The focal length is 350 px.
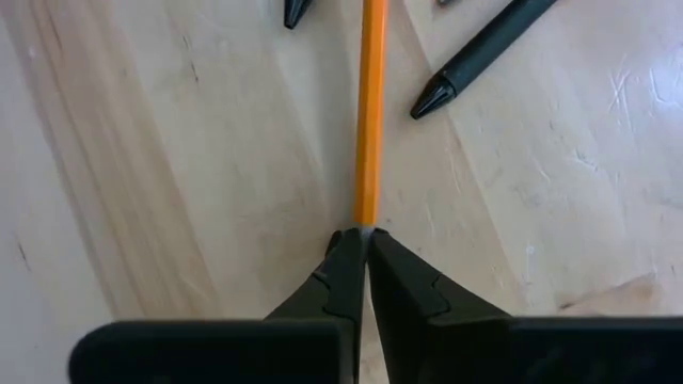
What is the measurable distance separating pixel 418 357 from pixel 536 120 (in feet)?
0.265

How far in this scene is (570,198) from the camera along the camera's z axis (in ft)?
0.342

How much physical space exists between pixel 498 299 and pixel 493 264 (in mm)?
10

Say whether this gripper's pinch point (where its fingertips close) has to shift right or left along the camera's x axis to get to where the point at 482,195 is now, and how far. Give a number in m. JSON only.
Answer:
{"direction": "right", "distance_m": 0.032}

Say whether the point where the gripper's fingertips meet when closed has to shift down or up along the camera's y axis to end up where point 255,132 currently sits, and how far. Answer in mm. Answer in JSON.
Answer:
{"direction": "up", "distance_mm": 36}

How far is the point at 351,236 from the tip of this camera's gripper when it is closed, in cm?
1.3

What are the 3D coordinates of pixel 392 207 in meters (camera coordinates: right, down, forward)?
(0.015, 0.005, 0.102)

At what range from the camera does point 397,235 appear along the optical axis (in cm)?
10.2

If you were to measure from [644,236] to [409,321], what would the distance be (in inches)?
3.48

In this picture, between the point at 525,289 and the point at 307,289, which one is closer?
the point at 307,289

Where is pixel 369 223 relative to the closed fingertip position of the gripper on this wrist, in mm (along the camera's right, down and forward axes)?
(-2, -9, -10)

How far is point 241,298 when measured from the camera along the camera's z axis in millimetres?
100

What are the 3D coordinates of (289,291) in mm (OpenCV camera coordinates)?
(-14, 29, 100)

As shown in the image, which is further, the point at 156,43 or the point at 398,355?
the point at 156,43

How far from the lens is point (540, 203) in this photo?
0.341 feet

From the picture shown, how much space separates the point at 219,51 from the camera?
0.336 ft

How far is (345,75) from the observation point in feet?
0.340

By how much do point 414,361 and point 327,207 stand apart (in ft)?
0.161

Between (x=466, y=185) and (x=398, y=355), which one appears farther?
(x=466, y=185)

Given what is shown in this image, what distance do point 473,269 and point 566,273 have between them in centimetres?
2.9

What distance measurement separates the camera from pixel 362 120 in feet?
0.323

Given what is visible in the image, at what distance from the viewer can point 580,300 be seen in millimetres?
103

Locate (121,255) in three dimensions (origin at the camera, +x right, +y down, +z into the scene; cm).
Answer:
(-6.3, 1.8, 9.9)

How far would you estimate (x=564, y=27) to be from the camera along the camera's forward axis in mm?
106

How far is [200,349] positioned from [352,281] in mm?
40
